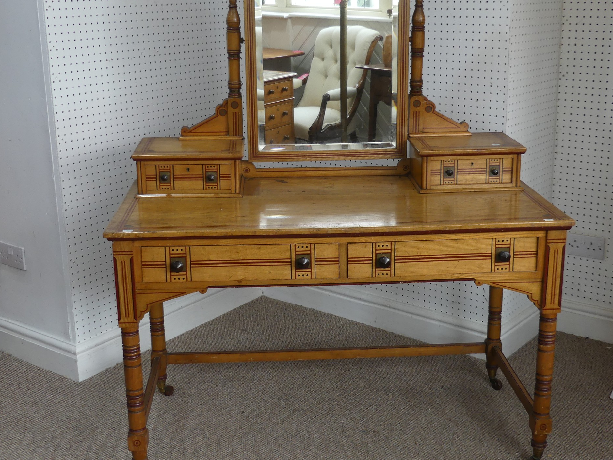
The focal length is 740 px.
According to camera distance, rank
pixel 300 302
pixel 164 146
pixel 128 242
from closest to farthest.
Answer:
pixel 128 242, pixel 164 146, pixel 300 302

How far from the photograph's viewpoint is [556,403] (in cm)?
313

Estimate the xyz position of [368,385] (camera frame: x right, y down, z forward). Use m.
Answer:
(0.27, 0.69, 3.30)

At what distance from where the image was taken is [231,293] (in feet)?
13.3

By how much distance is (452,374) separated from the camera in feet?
11.1

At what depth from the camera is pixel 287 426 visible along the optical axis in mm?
2999

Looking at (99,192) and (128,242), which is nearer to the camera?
(128,242)

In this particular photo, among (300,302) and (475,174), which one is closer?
(475,174)

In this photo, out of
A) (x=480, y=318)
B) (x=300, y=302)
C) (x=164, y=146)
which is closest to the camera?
(x=164, y=146)

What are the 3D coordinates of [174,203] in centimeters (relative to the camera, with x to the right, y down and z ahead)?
(-49, -10, 275)

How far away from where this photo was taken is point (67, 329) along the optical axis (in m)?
3.36

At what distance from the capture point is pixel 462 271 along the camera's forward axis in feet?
8.34

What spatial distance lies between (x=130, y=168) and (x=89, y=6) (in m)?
0.74

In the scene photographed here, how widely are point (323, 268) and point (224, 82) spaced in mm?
1663

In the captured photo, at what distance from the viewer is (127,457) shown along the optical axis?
9.27 feet

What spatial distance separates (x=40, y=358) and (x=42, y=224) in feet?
2.17

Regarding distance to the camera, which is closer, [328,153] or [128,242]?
[128,242]

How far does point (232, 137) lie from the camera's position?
118 inches

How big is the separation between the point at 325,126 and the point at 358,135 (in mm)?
145

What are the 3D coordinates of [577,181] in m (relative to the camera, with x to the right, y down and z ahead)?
(1.33, -0.24, 3.64)

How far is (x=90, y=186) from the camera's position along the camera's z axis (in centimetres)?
329

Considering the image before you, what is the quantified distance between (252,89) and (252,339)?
1.33m

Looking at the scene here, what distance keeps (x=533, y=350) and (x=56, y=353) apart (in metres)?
2.26
